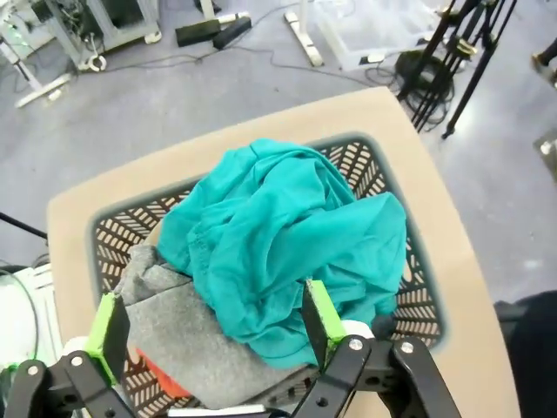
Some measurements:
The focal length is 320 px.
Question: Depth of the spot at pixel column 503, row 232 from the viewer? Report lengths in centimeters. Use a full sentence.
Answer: Measured from the camera, the spot at pixel column 503, row 232 is 124.0 cm away.

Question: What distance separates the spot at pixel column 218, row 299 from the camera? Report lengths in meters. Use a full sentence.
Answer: The camera sees the spot at pixel column 218, row 299 at a depth of 0.185 m.

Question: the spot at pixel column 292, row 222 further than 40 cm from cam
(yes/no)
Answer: No

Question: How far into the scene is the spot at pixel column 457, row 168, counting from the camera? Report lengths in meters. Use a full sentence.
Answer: Along the camera's viewing axis, the spot at pixel column 457, row 168 is 1.343 m out.

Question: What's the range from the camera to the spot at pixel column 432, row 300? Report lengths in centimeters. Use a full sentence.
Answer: The spot at pixel column 432, row 300 lies at roughly 25.2 cm from the camera.

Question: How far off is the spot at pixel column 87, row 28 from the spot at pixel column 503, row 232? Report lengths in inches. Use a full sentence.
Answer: Taking depth into account, the spot at pixel column 503, row 232 and the spot at pixel column 87, row 28 are 101.4 in apart.

